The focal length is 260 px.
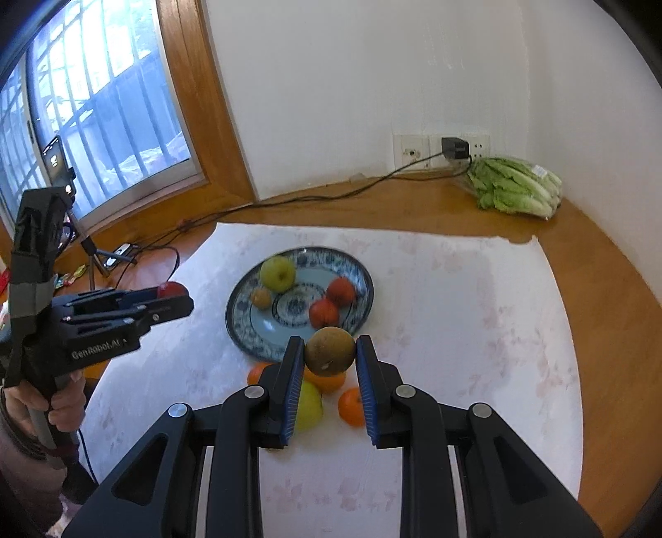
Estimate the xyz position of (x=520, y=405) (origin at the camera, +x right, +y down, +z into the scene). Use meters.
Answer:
(0.171, 0.114, 0.164)

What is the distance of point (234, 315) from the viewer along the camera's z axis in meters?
0.286

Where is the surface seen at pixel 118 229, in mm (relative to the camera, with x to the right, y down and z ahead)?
(-615, -143, 528)

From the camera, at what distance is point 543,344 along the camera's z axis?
0.195 meters

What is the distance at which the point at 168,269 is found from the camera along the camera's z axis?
0.424 meters

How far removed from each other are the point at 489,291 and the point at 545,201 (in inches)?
10.39

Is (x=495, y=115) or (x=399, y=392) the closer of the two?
(x=399, y=392)

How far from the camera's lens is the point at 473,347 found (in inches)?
8.71

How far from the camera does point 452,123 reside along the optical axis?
1.531ft

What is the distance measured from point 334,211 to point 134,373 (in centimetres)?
43.1

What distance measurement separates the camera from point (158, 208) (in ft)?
1.682

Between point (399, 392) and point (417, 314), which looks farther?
point (417, 314)

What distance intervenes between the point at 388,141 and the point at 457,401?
0.519 meters

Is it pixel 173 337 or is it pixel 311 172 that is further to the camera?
pixel 311 172

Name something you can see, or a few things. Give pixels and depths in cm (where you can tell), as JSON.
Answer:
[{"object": "tripod", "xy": [62, 174]}, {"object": "brown round fruit", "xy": [330, 351], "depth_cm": 11.1}]

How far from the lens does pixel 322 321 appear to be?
0.822 ft

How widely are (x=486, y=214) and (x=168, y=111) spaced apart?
0.901m

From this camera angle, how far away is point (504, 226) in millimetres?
358
